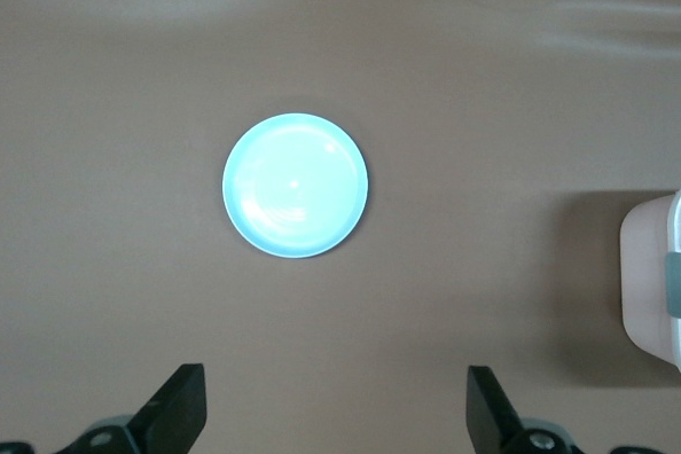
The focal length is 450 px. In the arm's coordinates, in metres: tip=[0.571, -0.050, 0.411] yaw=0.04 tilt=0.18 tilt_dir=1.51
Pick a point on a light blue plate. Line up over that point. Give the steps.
Light blue plate: pixel (295, 180)
Spot straight below the gripper: (351, 299)
Error right in the picture ≈ -0.072 m
Error up in the picture ≈ 0.156 m
Picture right, in the arm's axes = (cos(yaw), sin(yaw)) = (cos(0.04), sin(0.04)) = (0.999, 0.040)
Picture up, in the arm's axes = (-sin(yaw), cos(yaw)) = (-0.040, 0.999)
Move = error right × picture right + error up × picture up = -0.072 × (0.999, 0.040) + 0.156 × (-0.040, 0.999) = (-0.078, 0.153) m
Target = tip + move = (0.571, -0.050) + (-0.078, 0.153) = (0.493, 0.103) m
Distance to move = √((-0.078)² + 0.153²) = 0.172 m
Lined up before moving (within 0.02 m)? 0.172 ≥ 0.02, so no
